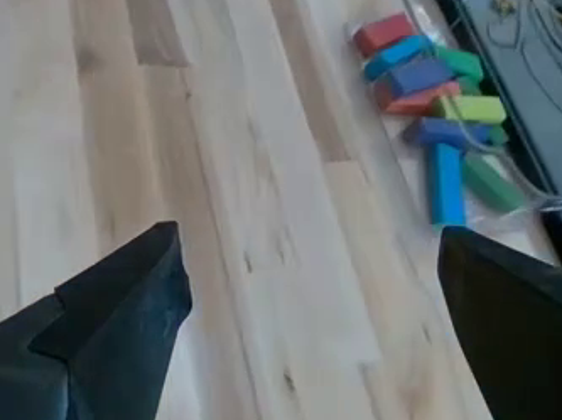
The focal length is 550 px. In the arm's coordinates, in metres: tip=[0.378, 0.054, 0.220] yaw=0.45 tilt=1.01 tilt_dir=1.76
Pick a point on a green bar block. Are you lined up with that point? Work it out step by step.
Green bar block: pixel (495, 191)
Going straight down, the gripper lands at: (117, 412)
Offset right in the image ≈ 0.297 m
Offset up in the image ≈ 0.195 m
Image right, in the arm's axes = (cos(yaw), sin(yaw)) = (cos(0.45), sin(0.45)) = (0.900, 0.435)
Image up, in the arm's axes = (-sin(yaw), cos(yaw)) = (-0.435, 0.900)
Move = offset right × image right + offset up × image up = 0.297 × (0.900, 0.435) + 0.195 × (-0.435, 0.900) = (0.182, 0.305) m
Goal = tip + move = (0.378, 0.054) + (0.182, 0.305) = (0.560, 0.359) m
Distance to move = √(0.182² + 0.305²) = 0.355 m
Lined up (within 0.02 m)? 0.355 ≥ 0.02, so no
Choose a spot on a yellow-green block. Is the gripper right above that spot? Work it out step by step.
Yellow-green block: pixel (480, 108)
Going straight down, the gripper lands at: (117, 412)
Offset right in the image ≈ 0.287 m
Offset up in the image ≈ 0.274 m
Image right, in the arm's axes = (cos(yaw), sin(yaw)) = (cos(0.45), sin(0.45)) = (0.900, 0.435)
Image up, in the arm's axes = (-sin(yaw), cos(yaw)) = (-0.435, 0.900)
Move = offset right × image right + offset up × image up = 0.287 × (0.900, 0.435) + 0.274 × (-0.435, 0.900) = (0.139, 0.371) m
Goal = tip + move = (0.378, 0.054) + (0.139, 0.371) = (0.517, 0.425) m
Distance to move = √(0.139² + 0.371²) = 0.396 m
Lined up (within 0.02 m)? 0.396 ≥ 0.02, so no
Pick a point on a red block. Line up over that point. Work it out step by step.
Red block: pixel (378, 34)
Going straight down, the gripper lands at: (117, 412)
Offset right in the image ≈ 0.185 m
Offset up in the image ≈ 0.332 m
Image right, in the arm's axes = (cos(yaw), sin(yaw)) = (cos(0.45), sin(0.45)) = (0.900, 0.435)
Image up, in the arm's axes = (-sin(yaw), cos(yaw)) = (-0.435, 0.900)
Move = offset right × image right + offset up × image up = 0.185 × (0.900, 0.435) + 0.332 × (-0.435, 0.900) = (0.022, 0.379) m
Goal = tip + move = (0.378, 0.054) + (0.022, 0.379) = (0.400, 0.433) m
Distance to move = √(0.022² + 0.379²) = 0.380 m
Lined up before the move (within 0.02 m)? 0.380 ≥ 0.02, so no
